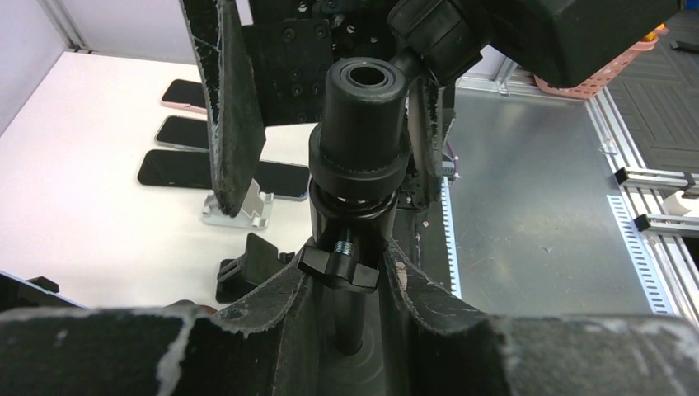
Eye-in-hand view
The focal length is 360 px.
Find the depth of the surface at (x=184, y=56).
The surface at (x=184, y=56) appears at a camera distance of 85.7 centimetres.

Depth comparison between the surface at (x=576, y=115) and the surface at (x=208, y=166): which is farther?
Of the surface at (x=576, y=115) and the surface at (x=208, y=166), the camera is farther from the surface at (x=576, y=115).

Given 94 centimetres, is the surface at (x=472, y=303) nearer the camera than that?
yes

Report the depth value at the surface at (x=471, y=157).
Looking through the camera, the surface at (x=471, y=157) is about 74.4 centimetres away.

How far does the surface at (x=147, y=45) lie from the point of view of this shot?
The depth of the surface at (x=147, y=45) is 83.7 centimetres.

